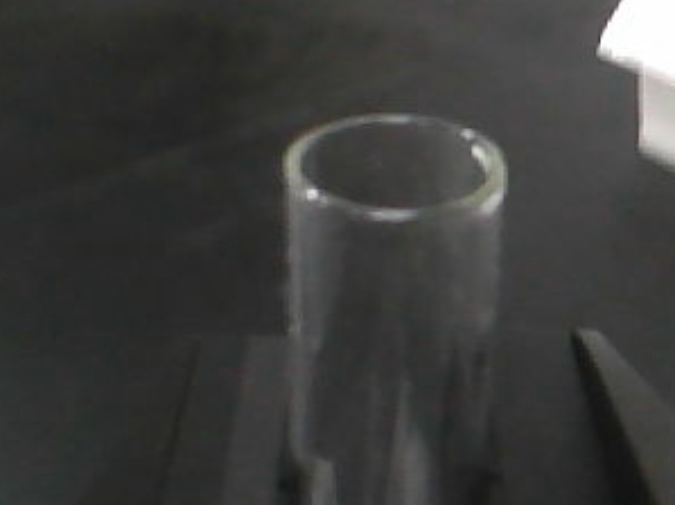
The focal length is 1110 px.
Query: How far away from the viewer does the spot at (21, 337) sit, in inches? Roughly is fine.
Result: about 18 inches
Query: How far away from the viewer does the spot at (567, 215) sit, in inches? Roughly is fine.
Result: about 21 inches
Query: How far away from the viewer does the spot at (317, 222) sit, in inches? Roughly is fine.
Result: about 4 inches
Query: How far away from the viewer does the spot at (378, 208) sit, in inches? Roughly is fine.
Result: about 4 inches
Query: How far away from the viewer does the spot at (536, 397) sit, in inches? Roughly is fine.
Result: about 4 inches
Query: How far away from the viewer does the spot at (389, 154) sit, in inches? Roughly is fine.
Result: about 4 inches
